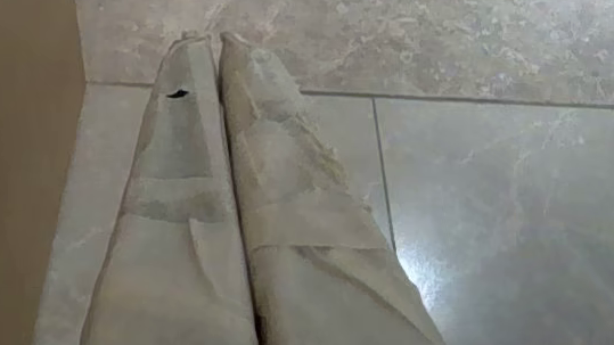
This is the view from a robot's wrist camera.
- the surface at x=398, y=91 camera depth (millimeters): 1087
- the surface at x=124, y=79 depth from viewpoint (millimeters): 1038
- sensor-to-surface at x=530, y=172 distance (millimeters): 1027
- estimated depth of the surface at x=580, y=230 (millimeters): 978
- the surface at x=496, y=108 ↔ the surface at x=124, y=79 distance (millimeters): 516
